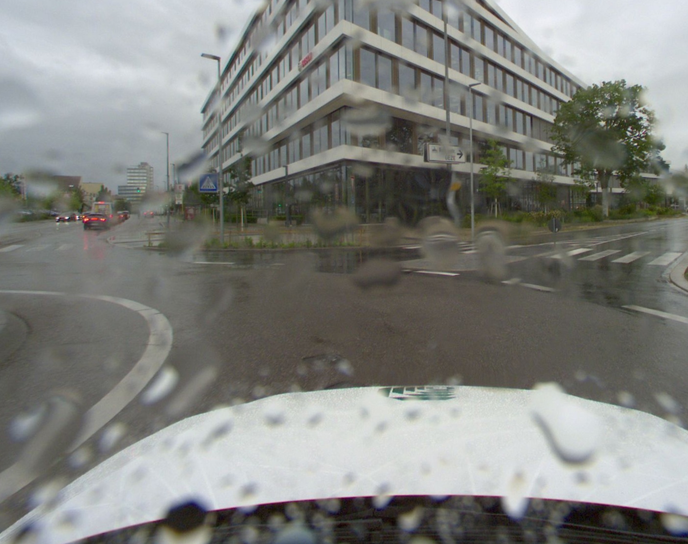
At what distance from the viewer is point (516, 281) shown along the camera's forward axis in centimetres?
970

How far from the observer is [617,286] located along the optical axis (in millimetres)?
8789

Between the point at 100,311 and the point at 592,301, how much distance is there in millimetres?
7637

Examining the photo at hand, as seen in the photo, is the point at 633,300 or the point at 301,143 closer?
the point at 633,300

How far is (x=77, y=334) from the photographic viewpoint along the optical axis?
21.5 feet

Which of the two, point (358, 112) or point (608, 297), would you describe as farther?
point (358, 112)

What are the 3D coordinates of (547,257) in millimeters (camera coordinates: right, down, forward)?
(6606, -443, 14644)

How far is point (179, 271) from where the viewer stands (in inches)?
830

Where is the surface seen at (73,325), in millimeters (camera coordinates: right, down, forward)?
(-3459, 633, 6950)

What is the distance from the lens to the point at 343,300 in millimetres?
8170

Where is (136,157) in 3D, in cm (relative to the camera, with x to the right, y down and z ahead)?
(-820, -466, 2014)

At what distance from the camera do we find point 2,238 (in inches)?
1152

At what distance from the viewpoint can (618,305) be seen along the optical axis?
6922mm

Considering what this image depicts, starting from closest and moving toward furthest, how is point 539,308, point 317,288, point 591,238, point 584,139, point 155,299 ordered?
point 539,308 → point 155,299 → point 317,288 → point 591,238 → point 584,139

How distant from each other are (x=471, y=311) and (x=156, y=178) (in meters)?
17.0

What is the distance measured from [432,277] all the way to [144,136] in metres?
14.7

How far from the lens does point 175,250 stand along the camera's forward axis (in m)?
20.9

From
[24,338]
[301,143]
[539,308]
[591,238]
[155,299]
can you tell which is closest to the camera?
[24,338]

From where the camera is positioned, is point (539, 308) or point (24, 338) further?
point (539, 308)

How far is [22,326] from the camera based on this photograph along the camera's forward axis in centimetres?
688

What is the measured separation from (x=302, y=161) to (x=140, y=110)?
2678cm

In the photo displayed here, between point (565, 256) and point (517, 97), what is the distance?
5343mm

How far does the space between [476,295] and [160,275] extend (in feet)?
52.1
